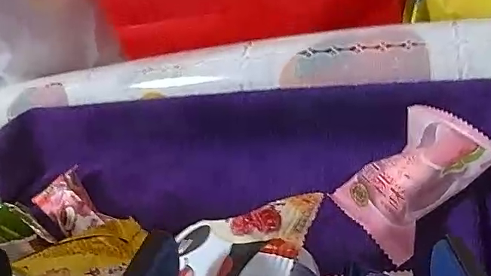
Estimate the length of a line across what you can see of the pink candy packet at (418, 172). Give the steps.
Actual size ≈ 6.4 cm
Edges: (366, 230), (465, 122)
Apparent size = sqrt((465 - 366)^2 + (230 - 122)^2) = 147 px
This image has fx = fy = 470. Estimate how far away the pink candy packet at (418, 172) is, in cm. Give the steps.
Distance from the camera = focal length * actual size / apparent size = 470 * 6.4 / 147 = 20.5 cm
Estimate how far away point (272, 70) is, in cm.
26.1
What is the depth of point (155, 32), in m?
0.339
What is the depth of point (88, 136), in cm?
29.1
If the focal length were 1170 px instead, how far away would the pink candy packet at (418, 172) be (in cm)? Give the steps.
Distance from the camera = focal length * actual size / apparent size = 1170 * 6.4 / 147 = 50.9 cm
